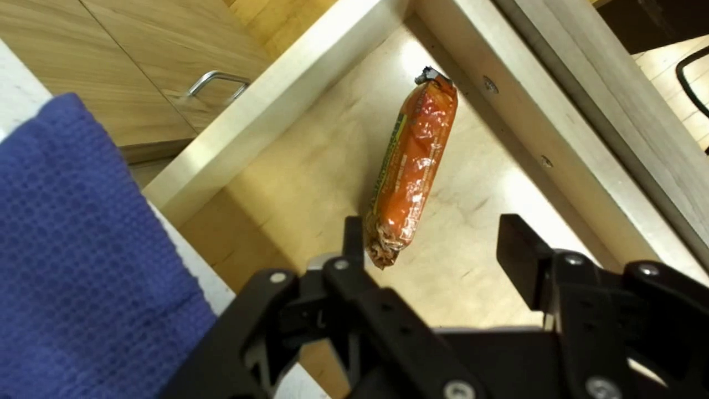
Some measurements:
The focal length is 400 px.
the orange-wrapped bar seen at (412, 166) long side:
12.2 cm
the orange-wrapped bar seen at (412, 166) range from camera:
23.0 cm
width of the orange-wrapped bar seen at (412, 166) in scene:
3.2 cm
